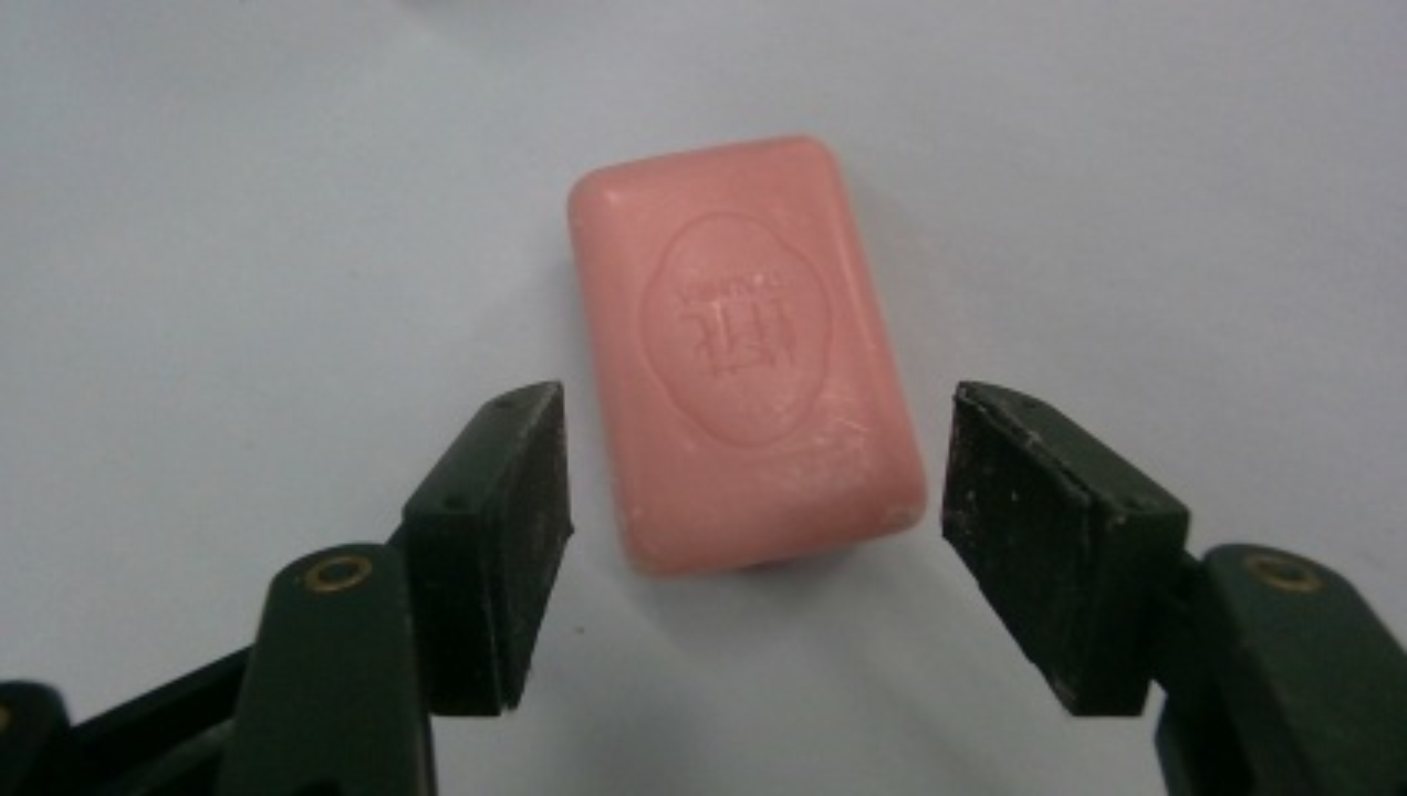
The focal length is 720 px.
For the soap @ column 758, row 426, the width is 1.9 inches.
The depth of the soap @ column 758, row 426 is 4.6 inches.
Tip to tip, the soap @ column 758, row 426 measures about 2.9 inches.
